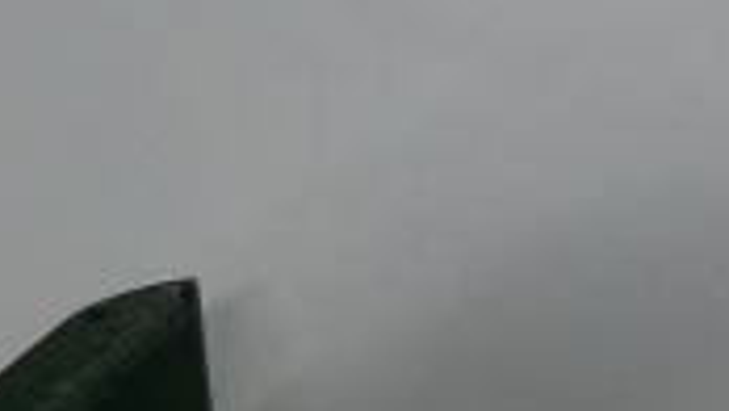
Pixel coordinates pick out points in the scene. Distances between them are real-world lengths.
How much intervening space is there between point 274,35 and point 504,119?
1.43 inches

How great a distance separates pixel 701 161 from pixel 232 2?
2.83 inches

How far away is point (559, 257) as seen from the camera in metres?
0.110

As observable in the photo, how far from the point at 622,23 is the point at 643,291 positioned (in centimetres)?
4.2

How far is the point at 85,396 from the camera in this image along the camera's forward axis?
0.072 metres

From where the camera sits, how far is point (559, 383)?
102 mm

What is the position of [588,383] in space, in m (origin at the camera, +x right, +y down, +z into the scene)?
(0.026, 0.021, 0.101)

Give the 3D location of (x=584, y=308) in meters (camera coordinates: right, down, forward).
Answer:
(0.027, 0.012, 0.106)

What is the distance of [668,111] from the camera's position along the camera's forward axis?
118 millimetres

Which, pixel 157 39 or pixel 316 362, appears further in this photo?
pixel 157 39

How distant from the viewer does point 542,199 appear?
4.52 inches

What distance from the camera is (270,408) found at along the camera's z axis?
10.7cm

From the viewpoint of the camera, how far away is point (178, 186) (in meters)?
0.125

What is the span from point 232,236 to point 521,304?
0.038 m

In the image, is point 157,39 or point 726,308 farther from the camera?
point 157,39

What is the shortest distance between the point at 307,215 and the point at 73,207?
0.101 ft

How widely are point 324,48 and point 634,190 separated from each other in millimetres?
49

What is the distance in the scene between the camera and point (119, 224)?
0.123 m

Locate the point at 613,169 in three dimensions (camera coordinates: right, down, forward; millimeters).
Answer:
(32, -5, 115)

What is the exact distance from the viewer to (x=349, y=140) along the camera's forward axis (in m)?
0.124
